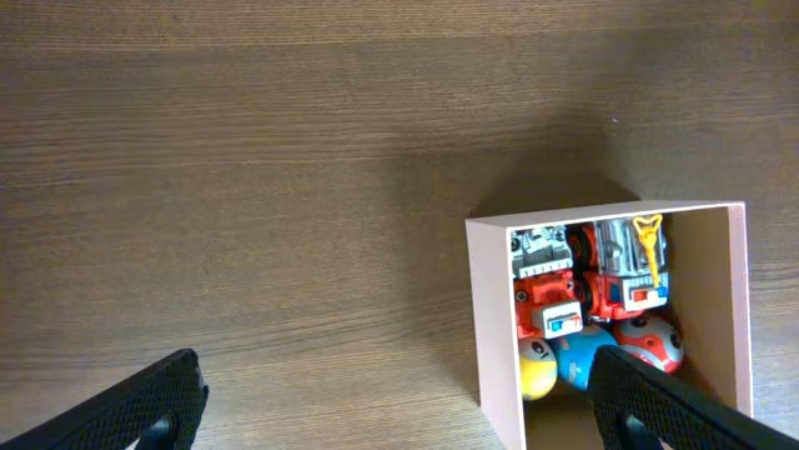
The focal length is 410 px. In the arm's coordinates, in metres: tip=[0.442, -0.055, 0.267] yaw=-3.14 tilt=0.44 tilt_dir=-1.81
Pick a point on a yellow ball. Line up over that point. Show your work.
Yellow ball: pixel (537, 356)
Spot straight below the gripper: (364, 253)
Offset right in the picture ≈ 0.144 m
Offset up in the picture ≈ -0.081 m
Picture right, in the arm's axes = (cos(yaw), sin(yaw)) = (cos(-3.14), sin(-3.14)) = (-1.000, -0.002)
Picture up, in the arm's axes = (-sin(yaw), cos(yaw)) = (0.002, -1.000)
Move = offset right * picture right + offset up * picture up = 0.144 * (-1.000, -0.002) + (-0.081) * (0.002, -1.000) = (-0.144, 0.081) m
Goal = tip + move = (0.442, -0.055) + (-0.144, 0.081) = (0.298, 0.026) m
Distance to move = sqrt((-0.144)^2 + 0.081^2) = 0.165 m
Lined up before moving (within 0.02 m)? 0.165 >= 0.02, so no
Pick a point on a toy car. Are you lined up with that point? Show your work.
Toy car: pixel (547, 305)
Spot straight below the gripper: (364, 253)
Offset right in the picture ≈ 0.137 m
Offset up in the picture ≈ -0.031 m
Picture right, in the arm's axes = (cos(yaw), sin(yaw)) = (cos(-3.14), sin(-3.14)) = (-1.000, -0.002)
Picture up, in the arm's axes = (-sin(yaw), cos(yaw)) = (0.002, -1.000)
Move = offset right * picture right + offset up * picture up = 0.137 * (-1.000, -0.002) + (-0.031) * (0.002, -1.000) = (-0.137, 0.031) m
Goal = tip + move = (0.442, -0.055) + (-0.137, 0.031) = (0.305, -0.024) m
Distance to move = sqrt((-0.137)^2 + 0.031^2) = 0.140 m
Lined up (within 0.02 m)? 0.140 >= 0.02, so no
